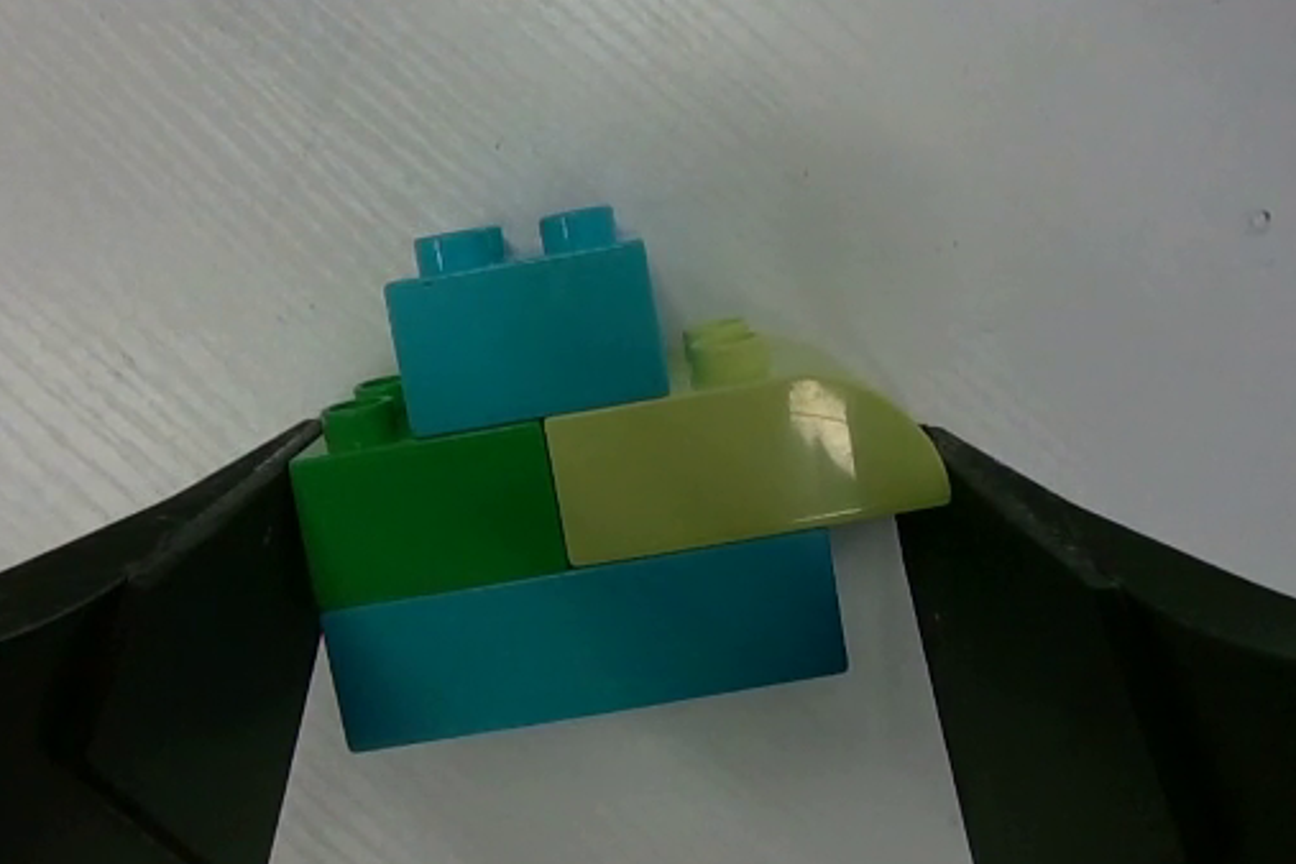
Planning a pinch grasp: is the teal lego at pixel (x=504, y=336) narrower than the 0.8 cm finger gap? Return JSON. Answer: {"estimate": false}
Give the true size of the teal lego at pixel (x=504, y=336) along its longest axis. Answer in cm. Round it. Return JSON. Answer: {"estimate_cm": 3}
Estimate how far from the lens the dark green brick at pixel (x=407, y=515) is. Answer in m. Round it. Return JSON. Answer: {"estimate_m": 0.12}
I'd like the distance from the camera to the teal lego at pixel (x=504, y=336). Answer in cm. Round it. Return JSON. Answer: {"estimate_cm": 12}
